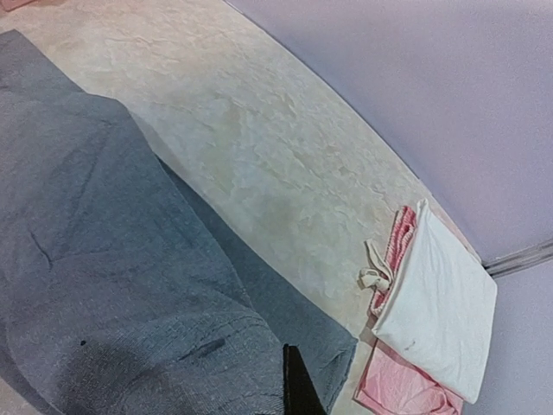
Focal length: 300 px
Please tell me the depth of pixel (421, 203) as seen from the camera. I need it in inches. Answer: ~16.6 in
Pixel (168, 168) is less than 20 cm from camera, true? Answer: no
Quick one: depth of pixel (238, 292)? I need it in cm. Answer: ~24.8 cm
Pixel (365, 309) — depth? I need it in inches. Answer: ~13.5 in
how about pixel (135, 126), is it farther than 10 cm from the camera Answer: yes
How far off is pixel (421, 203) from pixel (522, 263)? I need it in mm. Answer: ~349 mm
